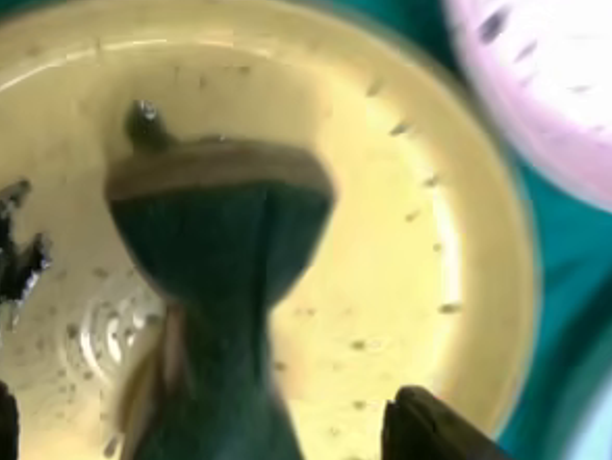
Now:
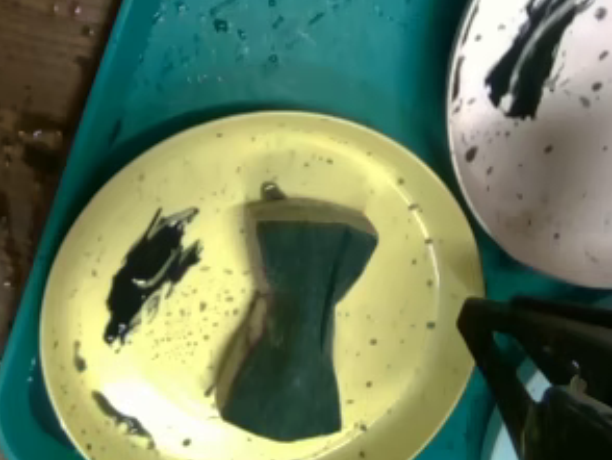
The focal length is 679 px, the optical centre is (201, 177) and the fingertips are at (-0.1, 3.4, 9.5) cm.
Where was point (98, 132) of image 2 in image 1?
out of view
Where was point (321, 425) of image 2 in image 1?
out of view
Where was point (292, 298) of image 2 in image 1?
[197, 320]
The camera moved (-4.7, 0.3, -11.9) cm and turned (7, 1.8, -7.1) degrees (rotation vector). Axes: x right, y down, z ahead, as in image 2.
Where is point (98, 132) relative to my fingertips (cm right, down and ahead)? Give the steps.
Same point in image 1: out of view, so can't triangulate
Depth by eye ≈ 26.4 cm
Right of the camera = (x − centre x) × depth / focal length = (98 − 201) × 26.4 / 679 = -4.0 cm
Down from the camera = (y − centre y) × depth / focal length = (132 − 177) × 26.4 / 679 = -1.7 cm
Offset = (right, down, depth) − fingertips = (-4.0, -1.7, 26.4) − (-0.1, 3.4, 9.5) = (-3.9, -5.1, 16.9) cm
Would the fingertips close on that exact spot? no
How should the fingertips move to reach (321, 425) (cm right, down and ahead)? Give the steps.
Same point in image 1: out of view, so can't triangulate
Depth by eye ≈ 28.1 cm
Right of the camera = (x − centre x) × depth / focal length = (321 − 201) × 28.1 / 679 = 5.0 cm
Down from the camera = (y − centre y) × depth / focal length = (425 − 177) × 28.1 / 679 = 10.3 cm
Offset = (right, down, depth) − fingertips = (5.0, 10.3, 28.1) − (-0.1, 3.4, 9.5) = (5.1, 6.9, 18.6) cm
Would the fingertips close on that exact spot? no
